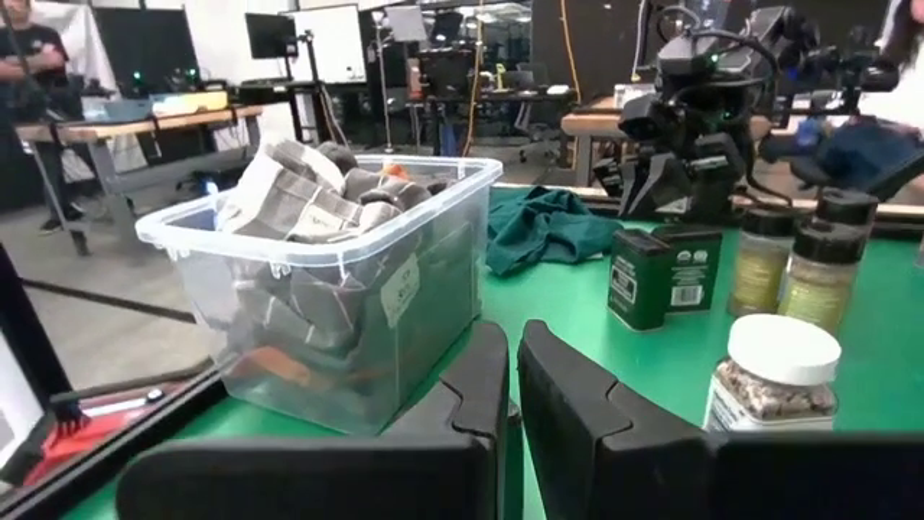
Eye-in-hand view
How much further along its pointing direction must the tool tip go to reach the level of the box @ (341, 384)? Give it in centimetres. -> 17.1 centimetres
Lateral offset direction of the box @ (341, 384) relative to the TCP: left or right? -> left
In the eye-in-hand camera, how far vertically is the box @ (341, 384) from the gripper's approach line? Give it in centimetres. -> 12.8 centimetres down
